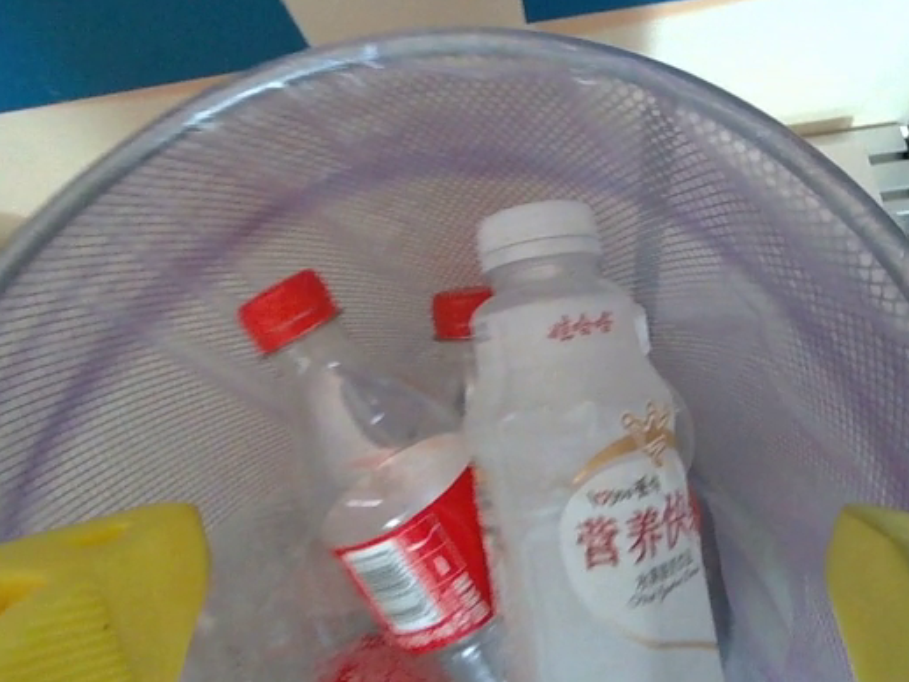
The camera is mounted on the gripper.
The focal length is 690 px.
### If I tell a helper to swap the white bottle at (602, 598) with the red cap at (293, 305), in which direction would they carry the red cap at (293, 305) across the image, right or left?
right

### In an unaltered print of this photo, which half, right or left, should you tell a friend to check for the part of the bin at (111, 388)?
left

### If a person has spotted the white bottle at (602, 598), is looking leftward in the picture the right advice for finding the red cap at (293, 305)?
yes

